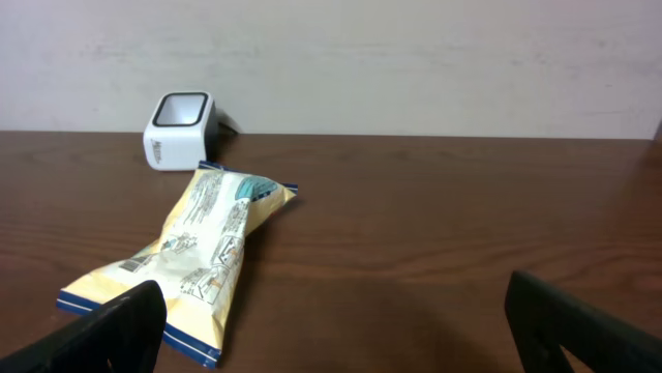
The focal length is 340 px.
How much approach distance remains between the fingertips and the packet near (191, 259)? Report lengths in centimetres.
roughly 15.9 centimeters
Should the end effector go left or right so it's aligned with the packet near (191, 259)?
left
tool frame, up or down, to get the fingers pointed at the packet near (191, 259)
down
